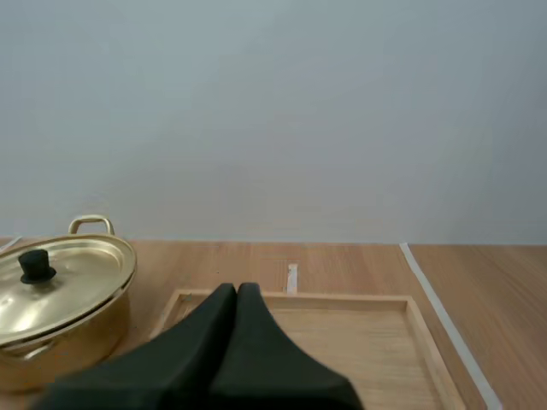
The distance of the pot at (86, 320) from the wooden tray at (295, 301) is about 20cm.
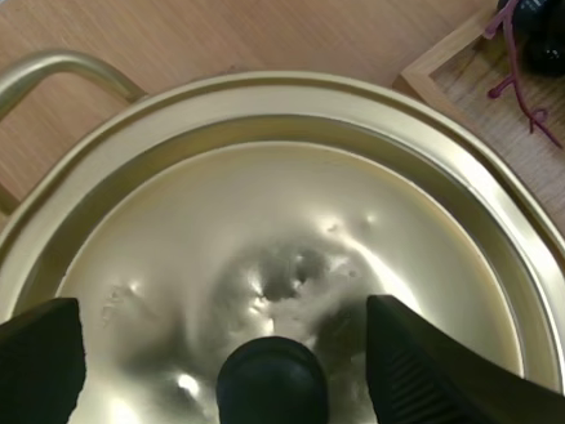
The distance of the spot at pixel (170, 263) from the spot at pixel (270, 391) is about 5cm.
